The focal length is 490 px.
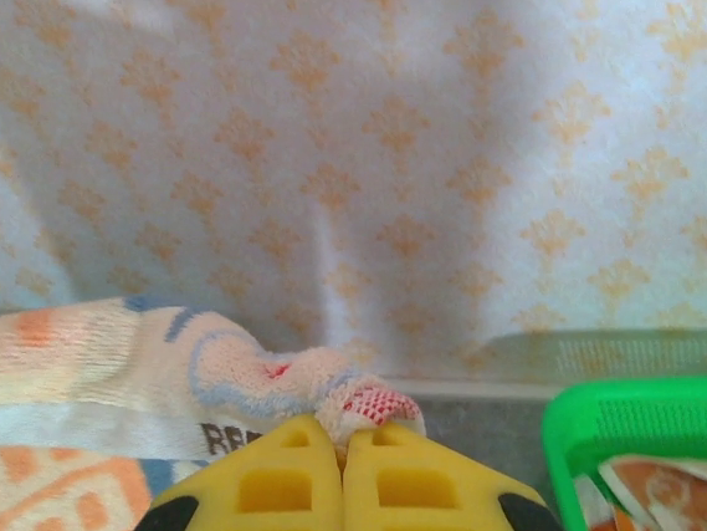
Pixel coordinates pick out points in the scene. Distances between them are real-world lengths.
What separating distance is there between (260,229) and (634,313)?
41.6 cm

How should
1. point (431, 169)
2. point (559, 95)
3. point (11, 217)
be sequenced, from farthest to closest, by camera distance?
point (11, 217) → point (431, 169) → point (559, 95)

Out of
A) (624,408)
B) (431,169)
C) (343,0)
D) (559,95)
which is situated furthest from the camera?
(624,408)

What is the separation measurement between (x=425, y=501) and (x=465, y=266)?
45.9 cm

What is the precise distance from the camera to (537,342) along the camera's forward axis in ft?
1.901

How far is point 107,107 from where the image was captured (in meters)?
0.448

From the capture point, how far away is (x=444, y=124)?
417 mm

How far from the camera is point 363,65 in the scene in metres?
0.392

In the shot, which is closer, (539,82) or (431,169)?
(539,82)

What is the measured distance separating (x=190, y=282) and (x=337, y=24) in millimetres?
357

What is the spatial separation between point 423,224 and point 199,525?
0.446 metres

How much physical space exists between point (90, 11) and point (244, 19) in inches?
5.20

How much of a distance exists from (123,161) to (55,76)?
3.69 inches

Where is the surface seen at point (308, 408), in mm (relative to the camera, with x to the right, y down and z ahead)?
(-9, 28, 95)

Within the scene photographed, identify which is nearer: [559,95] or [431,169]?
[559,95]

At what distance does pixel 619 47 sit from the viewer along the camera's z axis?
358 millimetres

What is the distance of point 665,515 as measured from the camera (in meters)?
0.456

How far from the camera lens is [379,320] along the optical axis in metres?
0.590

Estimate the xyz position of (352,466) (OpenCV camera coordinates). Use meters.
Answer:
(0.000, 0.029, 0.071)

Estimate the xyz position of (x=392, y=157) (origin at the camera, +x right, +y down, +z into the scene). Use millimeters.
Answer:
(35, -99, 444)

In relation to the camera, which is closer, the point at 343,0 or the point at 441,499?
the point at 441,499

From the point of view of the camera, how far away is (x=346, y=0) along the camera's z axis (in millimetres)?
361

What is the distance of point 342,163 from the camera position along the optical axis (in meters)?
0.455
